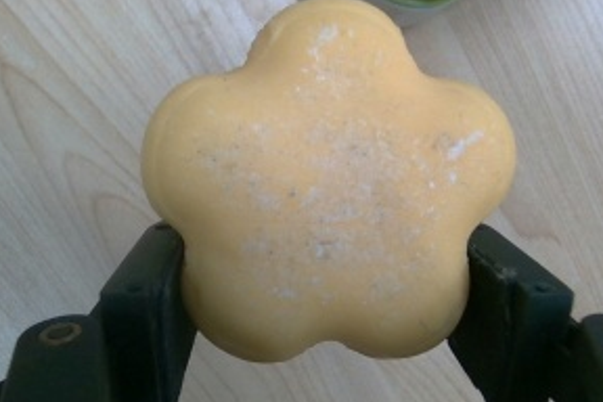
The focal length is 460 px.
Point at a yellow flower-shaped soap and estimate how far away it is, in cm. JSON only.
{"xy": [329, 158], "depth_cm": 7.0}
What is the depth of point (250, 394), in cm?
16.1
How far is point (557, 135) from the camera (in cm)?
16.8
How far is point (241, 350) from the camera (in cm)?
7.8
